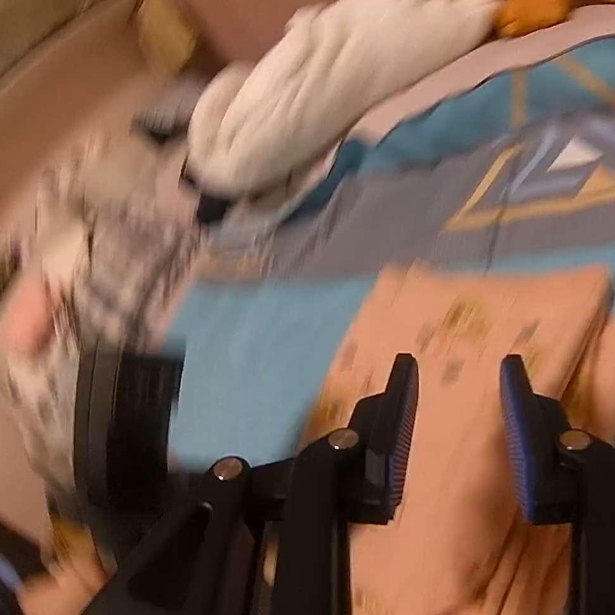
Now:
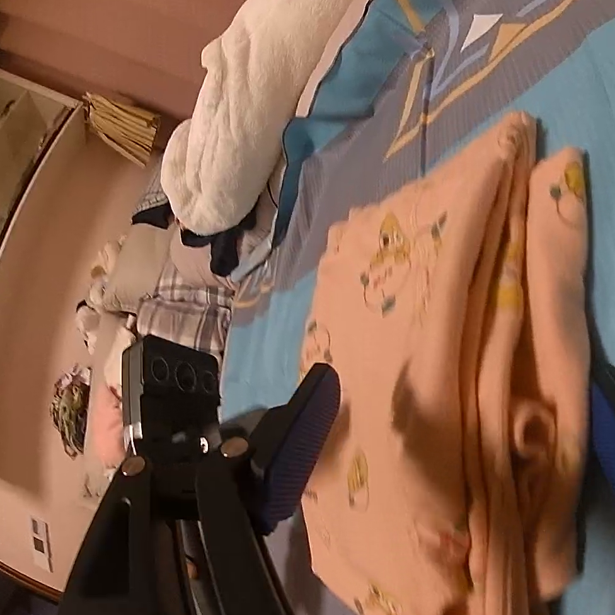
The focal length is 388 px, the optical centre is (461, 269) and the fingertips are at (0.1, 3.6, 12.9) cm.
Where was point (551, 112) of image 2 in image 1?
out of view
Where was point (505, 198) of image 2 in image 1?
[587, 338]
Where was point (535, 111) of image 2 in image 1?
out of view
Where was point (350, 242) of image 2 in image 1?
[415, 295]
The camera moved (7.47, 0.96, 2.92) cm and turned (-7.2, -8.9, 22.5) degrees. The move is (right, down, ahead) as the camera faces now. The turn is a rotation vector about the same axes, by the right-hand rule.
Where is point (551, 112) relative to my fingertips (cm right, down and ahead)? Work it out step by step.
In image 1: out of view, so can't triangulate
Estimated depth: about 15.7 cm
Right of the camera: about 3.9 cm
Down from the camera: about -6.9 cm
From the fingertips = (right, down, depth) - fingertips = (3.9, -6.9, 15.7) - (0.1, 3.6, 12.9) = (3.8, -10.5, 2.8) cm
Would closing now pinch that exact spot? no
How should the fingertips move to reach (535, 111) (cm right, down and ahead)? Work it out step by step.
In image 1: out of view, so can't triangulate
Estimated depth: about 16.7 cm
Right of the camera: about 3.4 cm
Down from the camera: about -7.3 cm
From the fingertips = (right, down, depth) - fingertips = (3.4, -7.3, 16.7) - (0.1, 3.6, 12.9) = (3.3, -10.9, 3.8) cm
Would closing now pinch that exact spot? no
